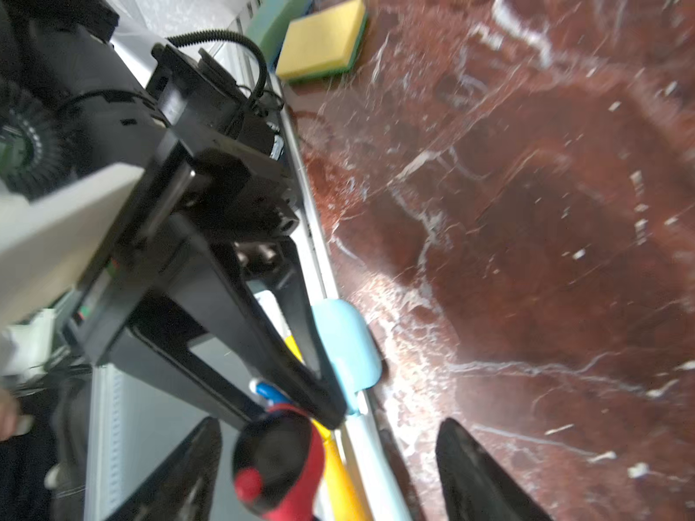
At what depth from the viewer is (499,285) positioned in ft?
0.747

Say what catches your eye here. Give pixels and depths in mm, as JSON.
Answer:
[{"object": "red-and-black figurine", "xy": [275, 459], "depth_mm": 83}]

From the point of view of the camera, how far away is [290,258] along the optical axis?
13.8cm

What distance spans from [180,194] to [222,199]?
0.60 inches

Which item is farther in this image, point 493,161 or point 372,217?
point 372,217

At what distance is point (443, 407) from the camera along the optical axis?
23.0 centimetres

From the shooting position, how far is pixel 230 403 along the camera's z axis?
0.102 metres

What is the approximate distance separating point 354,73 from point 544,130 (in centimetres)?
21.4

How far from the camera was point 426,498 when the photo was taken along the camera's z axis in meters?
0.223

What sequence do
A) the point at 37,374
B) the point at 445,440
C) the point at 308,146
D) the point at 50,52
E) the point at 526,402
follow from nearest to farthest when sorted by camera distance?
the point at 445,440 < the point at 50,52 < the point at 526,402 < the point at 308,146 < the point at 37,374

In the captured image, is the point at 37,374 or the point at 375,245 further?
the point at 37,374

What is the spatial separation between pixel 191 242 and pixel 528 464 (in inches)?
9.33

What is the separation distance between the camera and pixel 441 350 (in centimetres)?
23.9

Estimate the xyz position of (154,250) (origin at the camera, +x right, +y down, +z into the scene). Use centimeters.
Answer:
(-6.3, -0.3, 9.1)

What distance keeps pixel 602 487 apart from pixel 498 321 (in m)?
0.099

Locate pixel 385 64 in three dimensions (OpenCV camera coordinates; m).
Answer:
(0.040, -0.200, 0.325)

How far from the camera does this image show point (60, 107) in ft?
0.350

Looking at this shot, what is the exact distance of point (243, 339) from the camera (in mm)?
95
